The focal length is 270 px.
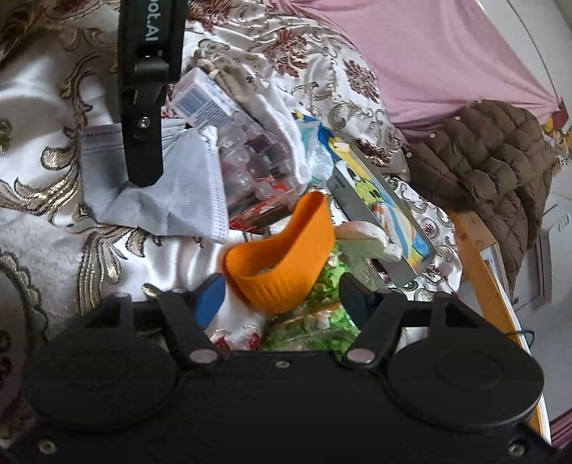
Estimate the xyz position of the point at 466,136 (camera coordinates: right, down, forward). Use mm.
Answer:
(677, -333, 804)

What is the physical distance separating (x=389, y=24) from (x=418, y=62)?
0.692ft

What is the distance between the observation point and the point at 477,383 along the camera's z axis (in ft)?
0.12

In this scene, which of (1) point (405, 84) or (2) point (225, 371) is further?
(1) point (405, 84)

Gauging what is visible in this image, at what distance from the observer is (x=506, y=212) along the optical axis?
69.1 centimetres

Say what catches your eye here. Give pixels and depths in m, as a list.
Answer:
- brown quilted jacket [493, 161]: 0.705 m
- pink sheet [429, 54]: 0.858 m

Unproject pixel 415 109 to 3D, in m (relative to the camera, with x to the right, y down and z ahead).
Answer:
(0.557, -0.496, 0.983)

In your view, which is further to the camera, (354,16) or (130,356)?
(354,16)

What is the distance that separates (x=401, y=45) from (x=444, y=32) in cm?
24.4

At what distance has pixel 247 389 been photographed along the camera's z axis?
4.3 cm

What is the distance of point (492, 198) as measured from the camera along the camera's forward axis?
0.66 m

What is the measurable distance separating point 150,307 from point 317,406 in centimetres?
6.8

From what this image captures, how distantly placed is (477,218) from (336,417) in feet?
2.97

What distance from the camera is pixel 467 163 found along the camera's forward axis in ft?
2.55

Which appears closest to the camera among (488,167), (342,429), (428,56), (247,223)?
(342,429)

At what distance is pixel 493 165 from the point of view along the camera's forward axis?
69.9cm

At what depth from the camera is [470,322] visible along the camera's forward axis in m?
0.07

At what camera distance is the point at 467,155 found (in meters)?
0.78
